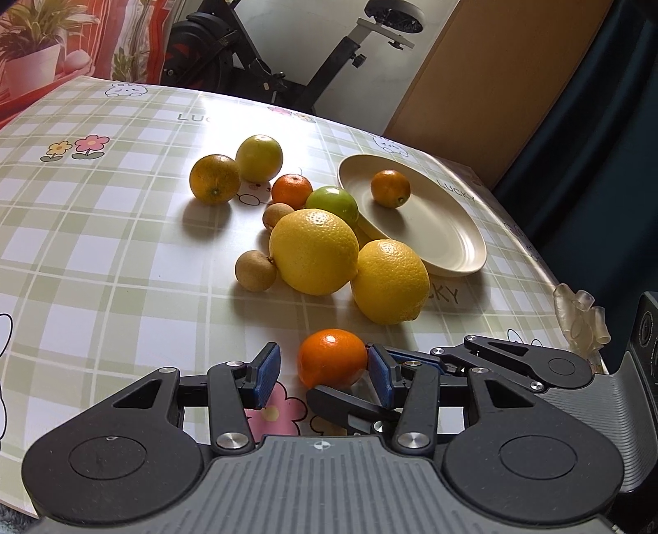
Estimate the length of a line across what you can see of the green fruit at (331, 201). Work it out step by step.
Physical size ≈ 4.1 cm
Opposite edges: (311, 193), (358, 212)
Size in the image = sqrt((358 - 311)^2 + (212 - 193)^2) = 51 px
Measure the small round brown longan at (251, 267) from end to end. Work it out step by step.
Physical size ≈ 2.7 cm
Opposite edges: (239, 256), (270, 286)
Size in the image = sqrt((270 - 239)^2 + (286 - 256)^2) = 43 px
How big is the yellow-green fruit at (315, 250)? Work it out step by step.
Physical size ≈ 5.6 cm
Opposite edges: (296, 211), (335, 291)
Size in the image = sqrt((335 - 296)^2 + (291 - 211)^2) = 89 px
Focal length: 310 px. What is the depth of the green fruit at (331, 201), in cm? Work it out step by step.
Distance = focal length * physical size / size in the image = 310 * 4.1 / 51 = 24.9 cm
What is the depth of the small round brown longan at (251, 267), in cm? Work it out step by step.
Distance = focal length * physical size / size in the image = 310 * 2.7 / 43 = 19.5 cm
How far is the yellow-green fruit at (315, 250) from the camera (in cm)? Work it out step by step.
Distance = focal length * physical size / size in the image = 310 * 5.6 / 89 = 19.5 cm
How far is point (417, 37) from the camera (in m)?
0.773
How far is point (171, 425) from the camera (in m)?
0.060
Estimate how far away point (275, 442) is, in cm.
6.1
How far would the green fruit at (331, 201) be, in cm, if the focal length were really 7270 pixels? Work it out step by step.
Distance = focal length * physical size / size in the image = 7270 * 4.1 / 51 = 584.5 cm
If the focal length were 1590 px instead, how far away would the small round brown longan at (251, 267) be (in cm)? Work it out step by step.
Distance = focal length * physical size / size in the image = 1590 * 2.7 / 43 = 99.8 cm
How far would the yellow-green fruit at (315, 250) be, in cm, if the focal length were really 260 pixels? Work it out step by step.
Distance = focal length * physical size / size in the image = 260 * 5.6 / 89 = 16.4 cm
